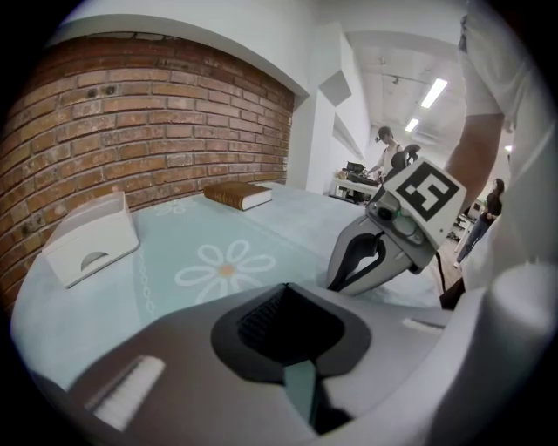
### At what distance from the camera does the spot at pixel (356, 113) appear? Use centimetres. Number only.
171.9

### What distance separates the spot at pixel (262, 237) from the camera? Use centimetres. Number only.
28.0

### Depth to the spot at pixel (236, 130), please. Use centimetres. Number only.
58.2

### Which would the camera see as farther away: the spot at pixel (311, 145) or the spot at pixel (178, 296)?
spot at pixel (311, 145)

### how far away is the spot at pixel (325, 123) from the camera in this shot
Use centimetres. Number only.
87.9

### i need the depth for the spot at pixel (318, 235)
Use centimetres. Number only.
30.7

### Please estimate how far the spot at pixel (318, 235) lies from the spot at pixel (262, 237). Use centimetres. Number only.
13.2

